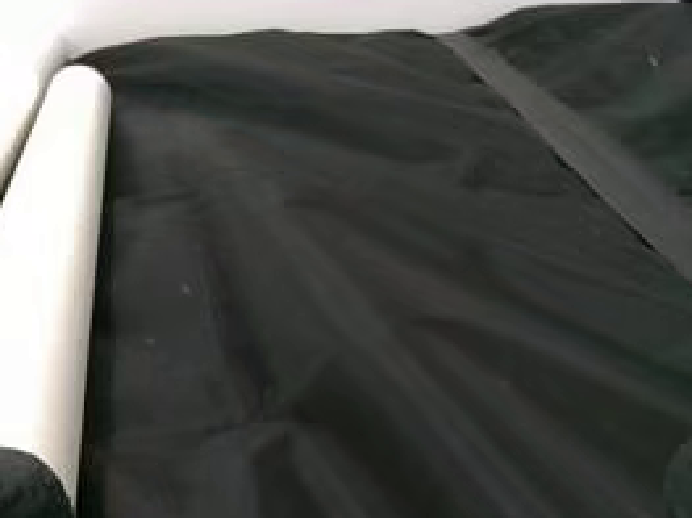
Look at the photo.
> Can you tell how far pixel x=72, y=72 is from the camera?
Pixel x=72, y=72 sits 18.5 inches from the camera.
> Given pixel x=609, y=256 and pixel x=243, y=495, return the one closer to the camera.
In the comparison between pixel x=609, y=256 and pixel x=243, y=495, the closer to the camera is pixel x=243, y=495.
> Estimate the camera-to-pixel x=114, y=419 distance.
The camera is separated from pixel x=114, y=419 by 10.7 inches.
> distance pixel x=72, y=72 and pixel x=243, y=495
In the real scene, pixel x=72, y=72 and pixel x=243, y=495 are separated by 11.2 inches, point to point.
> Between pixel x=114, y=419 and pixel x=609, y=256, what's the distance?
The segment joining pixel x=114, y=419 and pixel x=609, y=256 has a length of 6.1 inches.
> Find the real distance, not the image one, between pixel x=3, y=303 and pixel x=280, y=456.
Taking depth into account, pixel x=3, y=303 and pixel x=280, y=456 are 3.2 inches apart.
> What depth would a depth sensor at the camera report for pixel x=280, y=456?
The camera sees pixel x=280, y=456 at a depth of 9.9 inches.
